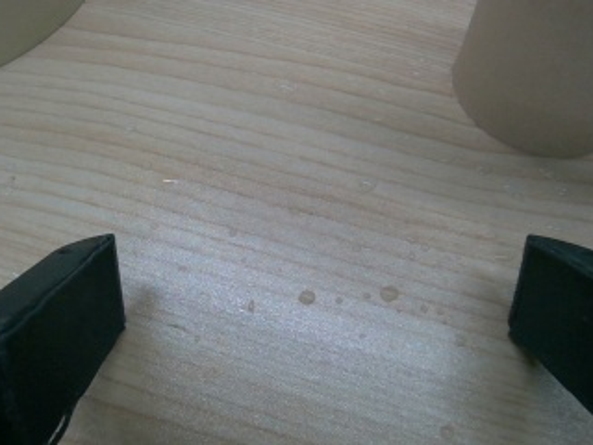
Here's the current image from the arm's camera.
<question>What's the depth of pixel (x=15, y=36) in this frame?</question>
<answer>Estimated at 13.0 centimeters.</answer>
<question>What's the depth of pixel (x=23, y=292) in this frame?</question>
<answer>Estimated at 6.0 centimeters.</answer>
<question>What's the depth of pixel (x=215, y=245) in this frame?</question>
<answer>Estimated at 10.6 centimeters.</answer>
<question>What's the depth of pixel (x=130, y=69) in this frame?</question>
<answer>Estimated at 13.3 centimeters.</answer>
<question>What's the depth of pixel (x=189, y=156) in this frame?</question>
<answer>Estimated at 11.8 centimeters.</answer>
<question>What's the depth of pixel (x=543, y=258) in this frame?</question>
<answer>Estimated at 7.7 centimeters.</answer>
